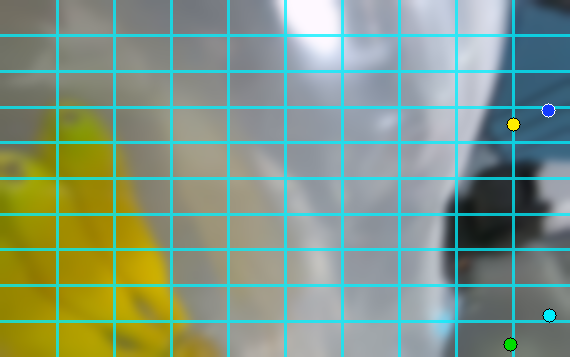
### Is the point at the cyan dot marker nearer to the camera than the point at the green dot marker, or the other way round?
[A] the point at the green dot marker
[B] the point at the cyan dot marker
[A]

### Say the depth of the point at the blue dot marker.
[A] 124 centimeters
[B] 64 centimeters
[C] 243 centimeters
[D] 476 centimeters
[B]

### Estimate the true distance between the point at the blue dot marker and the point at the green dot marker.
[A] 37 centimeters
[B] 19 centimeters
[A]

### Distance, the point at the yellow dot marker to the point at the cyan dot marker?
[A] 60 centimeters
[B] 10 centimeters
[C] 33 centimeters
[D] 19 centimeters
[C]

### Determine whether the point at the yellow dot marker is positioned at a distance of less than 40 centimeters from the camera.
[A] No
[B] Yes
[A]

